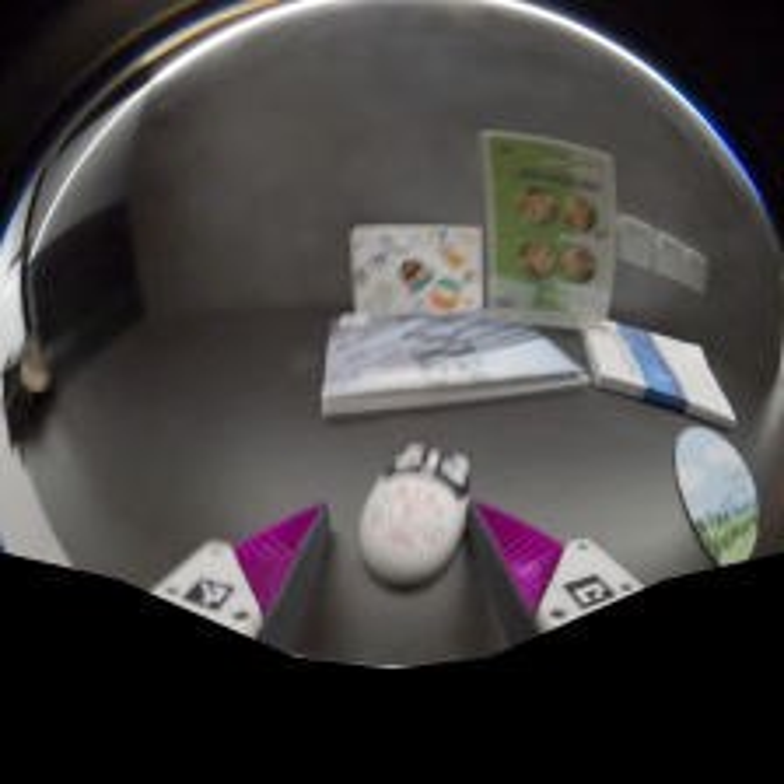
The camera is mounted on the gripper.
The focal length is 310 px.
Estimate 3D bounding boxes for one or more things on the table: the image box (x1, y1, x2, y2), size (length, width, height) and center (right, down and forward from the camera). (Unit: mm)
white computer mouse: [360, 444, 469, 584]; [98, 59, 35]; [17, 77, 183] mm

